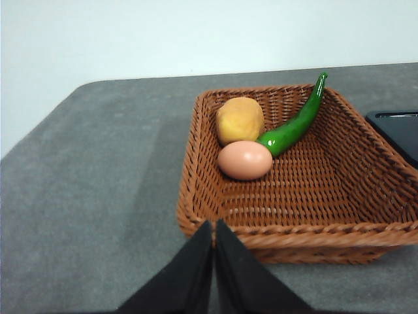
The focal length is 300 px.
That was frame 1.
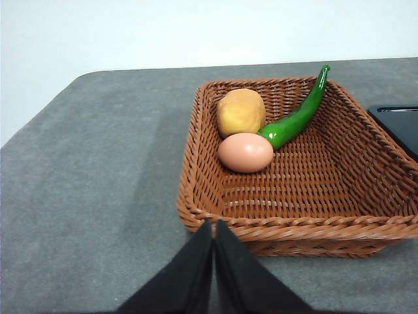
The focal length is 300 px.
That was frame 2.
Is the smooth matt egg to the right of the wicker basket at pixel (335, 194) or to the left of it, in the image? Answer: left
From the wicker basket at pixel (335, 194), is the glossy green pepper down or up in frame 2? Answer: up
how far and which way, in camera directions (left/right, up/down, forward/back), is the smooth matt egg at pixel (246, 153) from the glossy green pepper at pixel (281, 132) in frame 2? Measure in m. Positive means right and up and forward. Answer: (-0.047, -0.026, -0.047)
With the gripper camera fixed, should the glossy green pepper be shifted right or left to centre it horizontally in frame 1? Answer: left
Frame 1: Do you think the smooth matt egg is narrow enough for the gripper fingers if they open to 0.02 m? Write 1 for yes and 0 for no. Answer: 0
